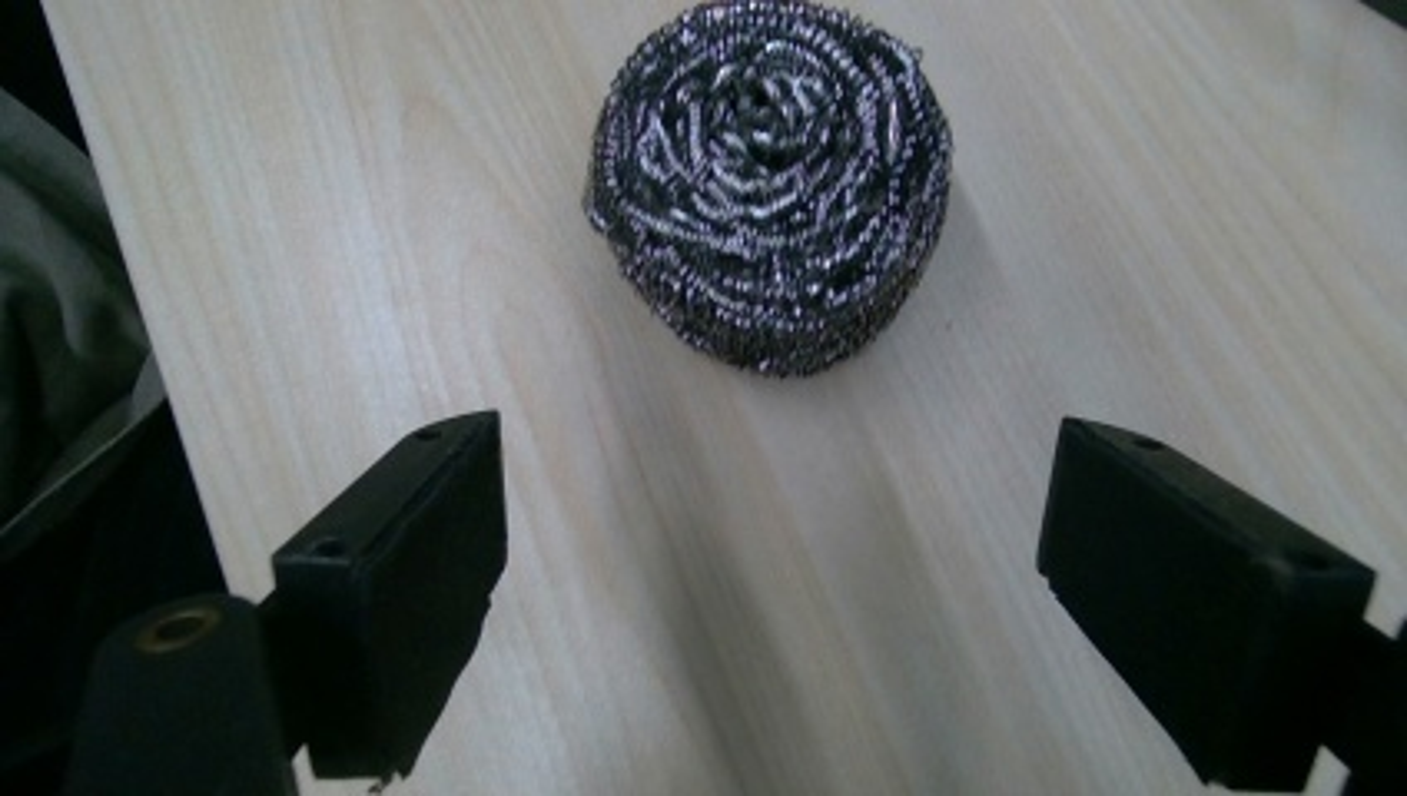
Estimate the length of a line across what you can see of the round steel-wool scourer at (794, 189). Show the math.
Real span: about 5.4 cm
Edges: (599, 125), (936, 237)
Span in the image = sqrt((936 - 599)^2 + (237 - 125)^2) = 355 px
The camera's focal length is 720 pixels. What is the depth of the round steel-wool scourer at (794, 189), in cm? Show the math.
Distance = focal length * real span / span in the image = 720 * 5.4 / 355 = 11.0 cm
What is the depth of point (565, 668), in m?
0.135
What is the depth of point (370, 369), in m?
0.145
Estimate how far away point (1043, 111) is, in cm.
14.5
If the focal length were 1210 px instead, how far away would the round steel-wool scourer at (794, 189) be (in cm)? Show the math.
Distance = focal length * real span / span in the image = 1210 * 5.4 / 355 = 18.4 cm
